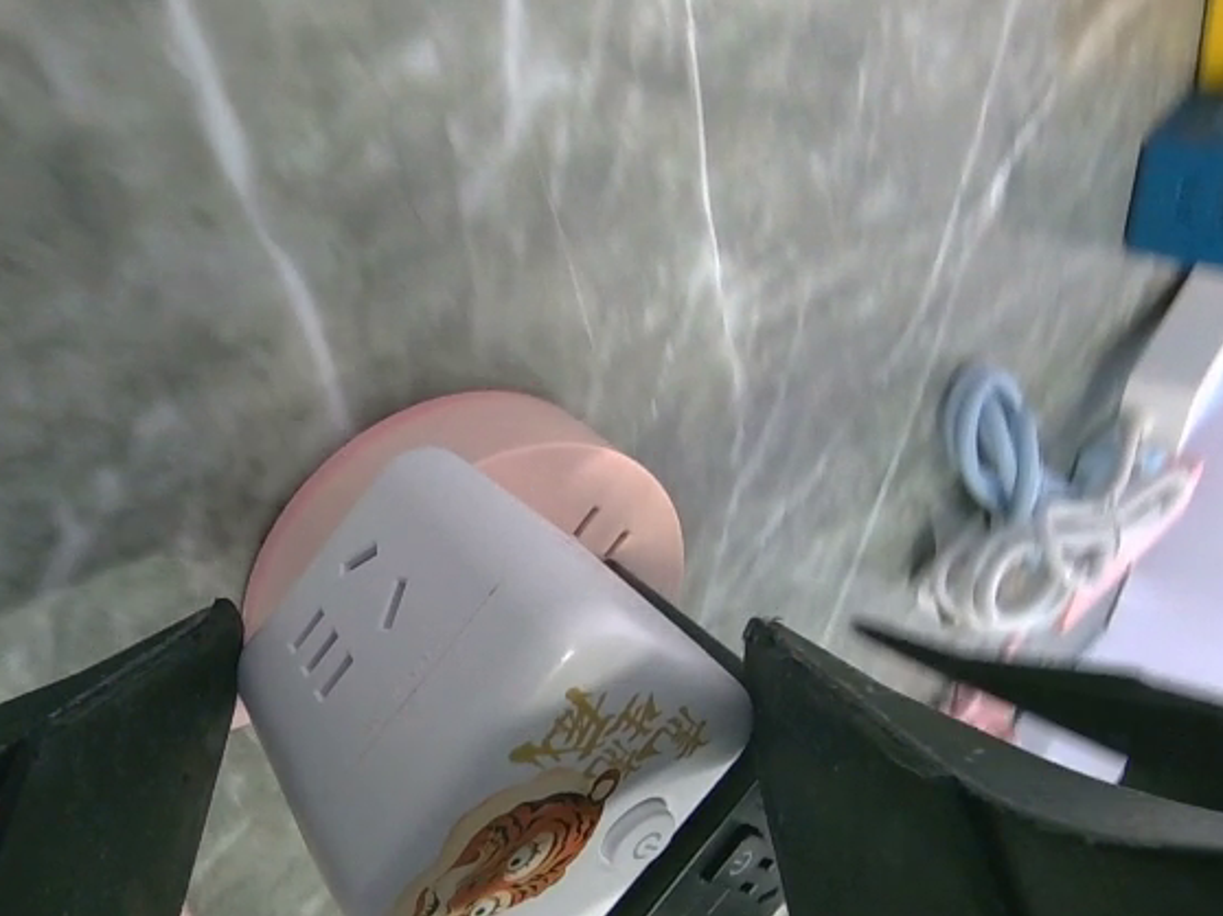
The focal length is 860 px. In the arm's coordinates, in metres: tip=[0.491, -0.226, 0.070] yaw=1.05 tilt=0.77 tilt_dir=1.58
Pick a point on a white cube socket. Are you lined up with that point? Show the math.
White cube socket: pixel (487, 724)
Spot straight below the gripper: (493, 633)
Offset right in the picture ≈ -0.025 m
Offset up in the picture ≈ 0.015 m (as if seen from straight overhead; perspective puts the point's pixel below the landing spot)
Picture right, in the arm's axes = (cos(yaw), sin(yaw)) = (cos(1.05), sin(1.05)) = (0.498, 0.867)
Picture up, in the arm's axes = (-sin(yaw), cos(yaw)) = (-0.867, 0.498)
Move = offset right * picture right + offset up * picture up = -0.025 * (0.498, 0.867) + 0.015 * (-0.867, 0.498) = (-0.025, -0.014) m
New position = tip + move = (0.491, -0.226) + (-0.025, -0.014) = (0.466, -0.240) m
Length of the move = sqrt((-0.025)^2 + (-0.014)^2) = 0.029 m
Lined up (within 0.02 m)? 0.029 >= 0.02, so no
